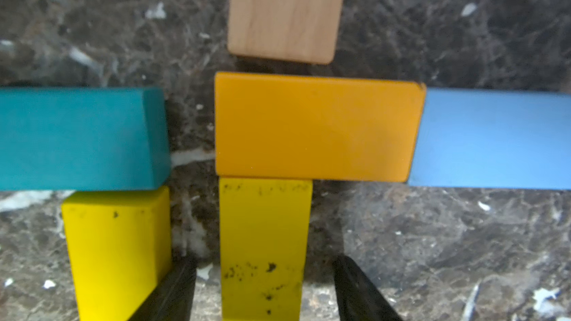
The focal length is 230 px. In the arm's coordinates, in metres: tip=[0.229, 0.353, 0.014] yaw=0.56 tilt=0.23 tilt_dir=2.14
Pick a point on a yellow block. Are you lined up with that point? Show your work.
Yellow block: pixel (265, 223)
Spot straight below the gripper: (265, 264)
Gap right in the image: about 0.000 m
Gap up in the image: about 0.027 m
Image right, in the arm's axes = (cos(yaw), sin(yaw)) = (cos(0.56), sin(0.56)) = (0.847, 0.531)
Image up, in the arm's axes = (-sin(yaw), cos(yaw)) = (-0.531, 0.847)
Move = gap right * image right + gap up * image up = 0.000 * (0.847, 0.531) + 0.027 * (-0.531, 0.847) = (-0.014, 0.023) m
Goal = tip + move = (0.229, 0.353) + (-0.014, 0.023) = (0.215, 0.376) m
Length of the move = sqrt((-0.014)^2 + 0.023^2) = 0.027 m
Lined up (within 0.02 m)? 0.027 >= 0.02, so no
